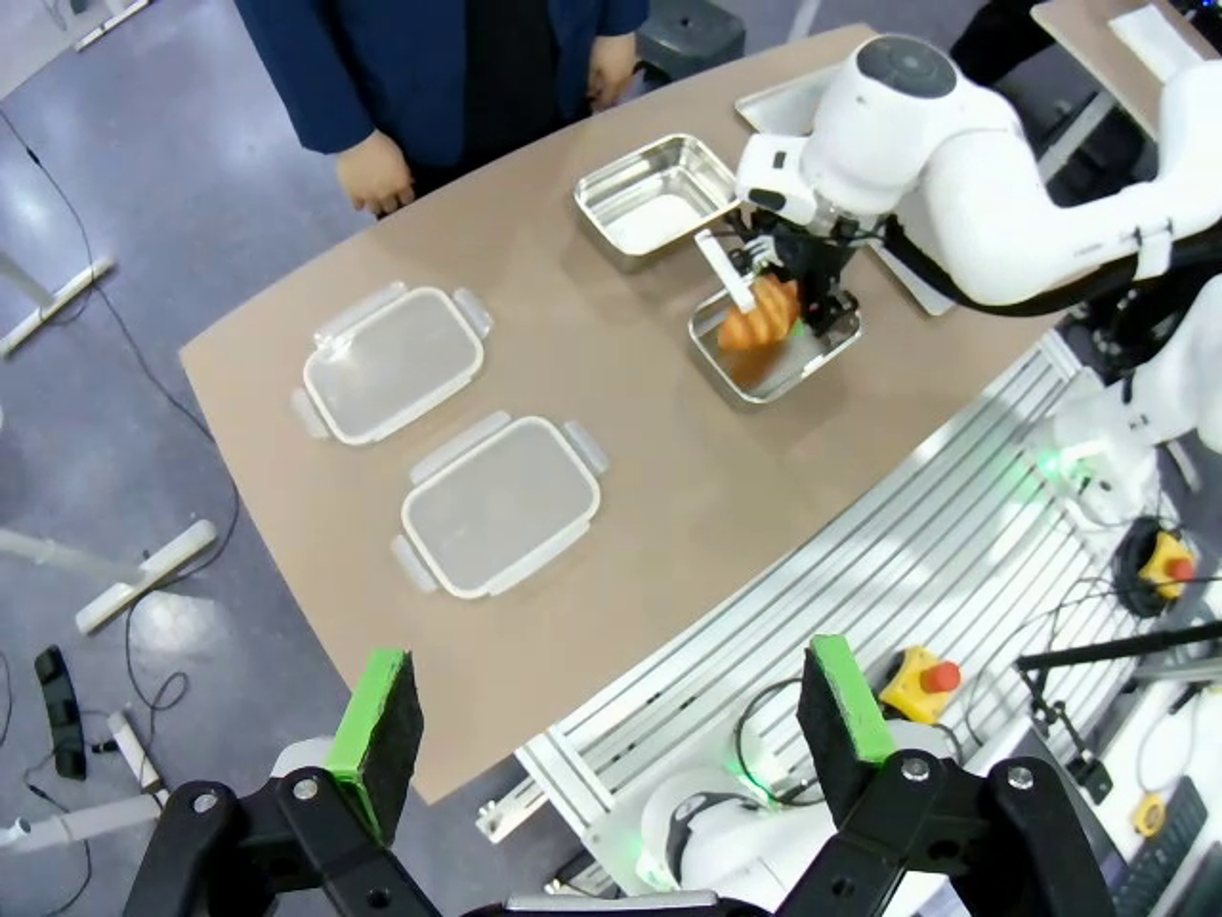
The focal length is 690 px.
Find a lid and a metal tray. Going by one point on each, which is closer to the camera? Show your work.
Lid: pixel (401, 352), depth ≈ 73.3 cm
Metal tray: pixel (646, 201), depth ≈ 82.6 cm
Compare the depths: 73.3 < 82.6
Closer: lid
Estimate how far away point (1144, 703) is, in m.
0.77
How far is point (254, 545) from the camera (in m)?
1.52
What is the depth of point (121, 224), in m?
1.73
